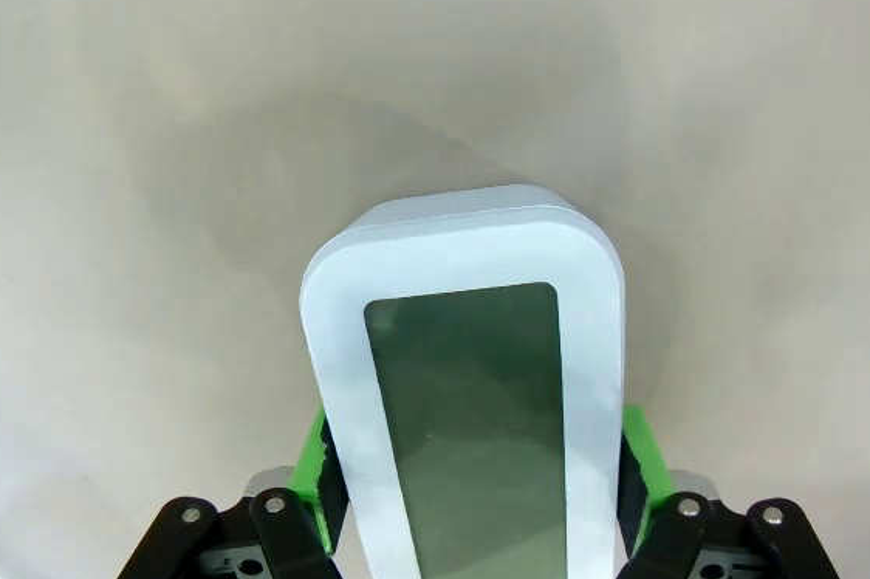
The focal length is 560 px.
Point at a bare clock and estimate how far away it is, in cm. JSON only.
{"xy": [463, 403], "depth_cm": 10.9}
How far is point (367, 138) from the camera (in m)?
0.132
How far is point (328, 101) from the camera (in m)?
0.130
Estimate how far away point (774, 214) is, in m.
0.125
